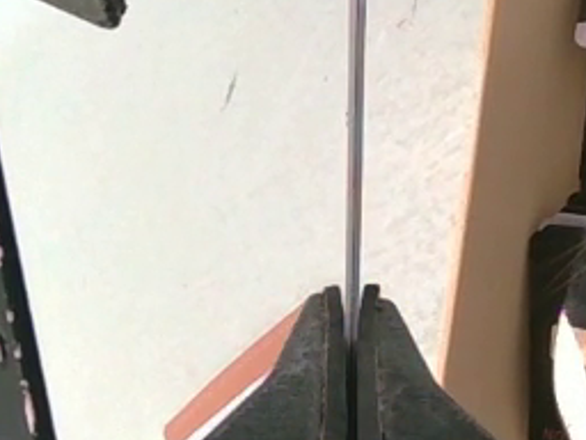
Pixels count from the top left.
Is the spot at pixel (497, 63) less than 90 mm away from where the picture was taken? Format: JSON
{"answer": false}

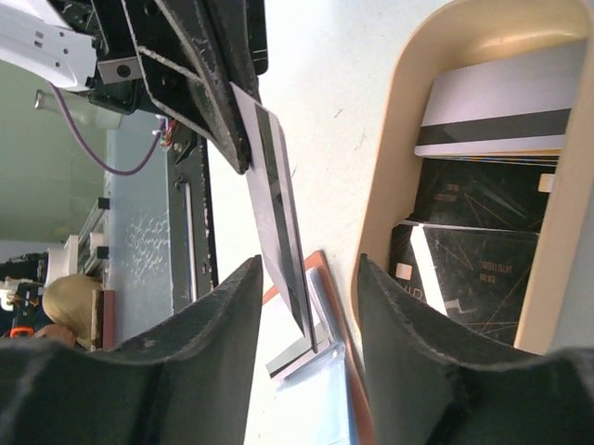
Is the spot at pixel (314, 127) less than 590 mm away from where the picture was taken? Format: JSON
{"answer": true}

